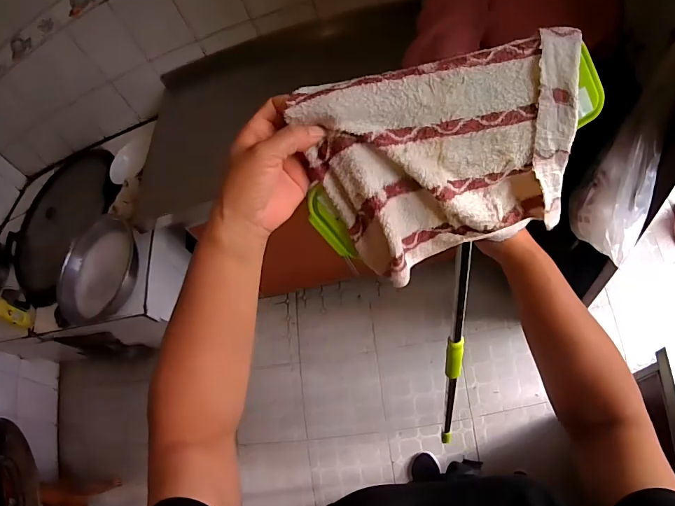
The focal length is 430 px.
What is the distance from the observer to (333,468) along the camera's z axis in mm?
1431

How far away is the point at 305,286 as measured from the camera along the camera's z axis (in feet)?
5.738

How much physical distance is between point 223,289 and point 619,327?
4.981ft

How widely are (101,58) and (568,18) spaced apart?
1.443 metres

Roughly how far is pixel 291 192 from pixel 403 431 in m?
1.278

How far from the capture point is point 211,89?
5.097ft

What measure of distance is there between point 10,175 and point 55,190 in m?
0.498

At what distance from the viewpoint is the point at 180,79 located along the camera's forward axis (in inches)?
57.11

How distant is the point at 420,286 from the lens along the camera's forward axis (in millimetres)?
1703

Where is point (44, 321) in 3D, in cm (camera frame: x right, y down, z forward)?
(-109.1, 23.1, 129.7)

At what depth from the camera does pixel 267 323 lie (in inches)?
67.95

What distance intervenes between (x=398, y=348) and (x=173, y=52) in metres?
1.355

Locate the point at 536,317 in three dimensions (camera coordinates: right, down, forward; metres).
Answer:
(0.190, 0.062, 0.377)

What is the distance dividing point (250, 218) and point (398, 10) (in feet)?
5.713

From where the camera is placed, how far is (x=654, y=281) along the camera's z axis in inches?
53.20

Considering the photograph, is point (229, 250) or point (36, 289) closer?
point (229, 250)

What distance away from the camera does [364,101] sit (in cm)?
32.6

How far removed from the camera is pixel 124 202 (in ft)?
4.247

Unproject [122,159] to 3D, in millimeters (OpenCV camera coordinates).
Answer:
(-798, -341, 1408)
